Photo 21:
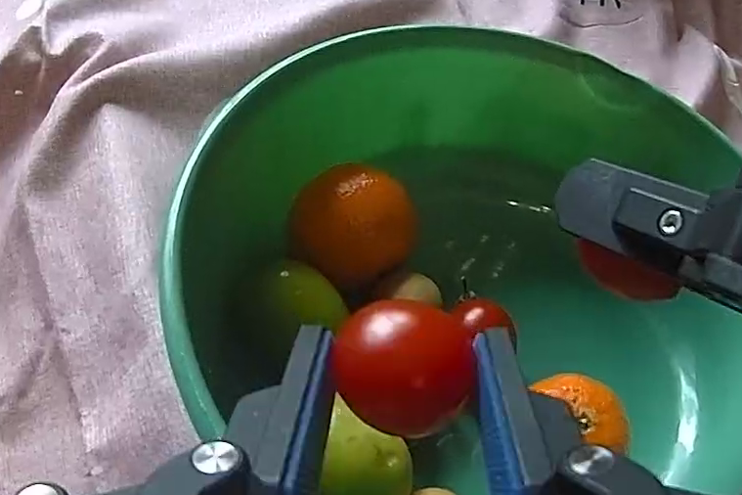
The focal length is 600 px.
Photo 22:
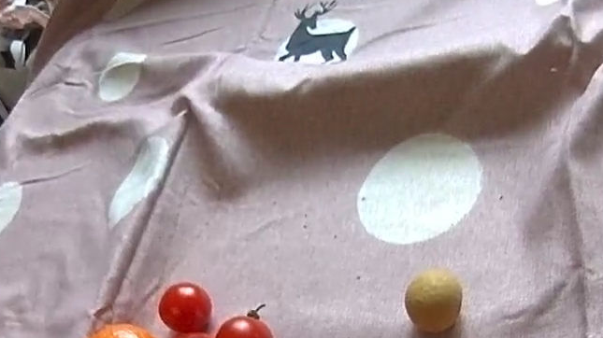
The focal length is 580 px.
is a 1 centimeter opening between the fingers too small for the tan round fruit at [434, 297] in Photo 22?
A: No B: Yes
B: Yes
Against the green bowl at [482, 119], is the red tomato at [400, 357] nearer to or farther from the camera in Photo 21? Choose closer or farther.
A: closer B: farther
A: closer
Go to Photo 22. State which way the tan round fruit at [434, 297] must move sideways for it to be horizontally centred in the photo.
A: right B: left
B: left
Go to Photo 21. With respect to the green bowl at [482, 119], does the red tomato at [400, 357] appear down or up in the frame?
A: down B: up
A: down
